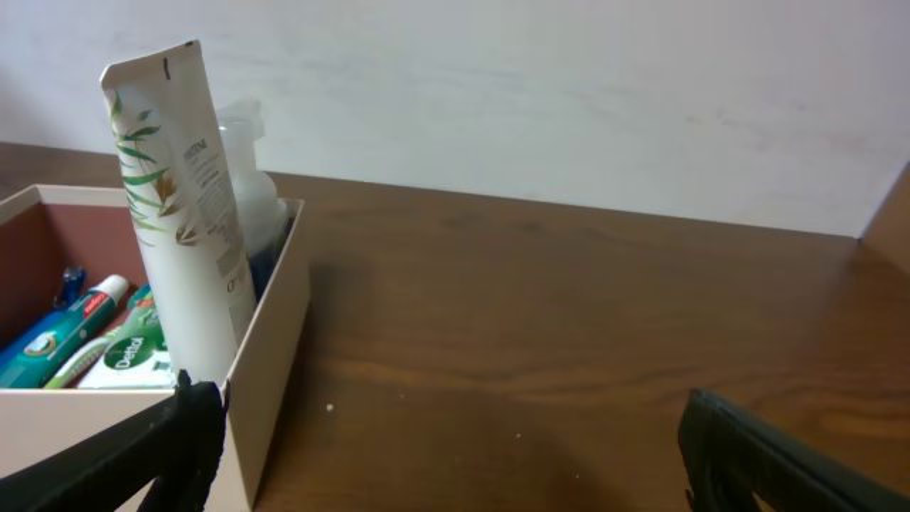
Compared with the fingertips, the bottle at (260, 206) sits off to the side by 118 mm left.
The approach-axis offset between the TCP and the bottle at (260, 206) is 196 mm.
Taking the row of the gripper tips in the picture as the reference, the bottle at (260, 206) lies above it.
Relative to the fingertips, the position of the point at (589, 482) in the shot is lower.
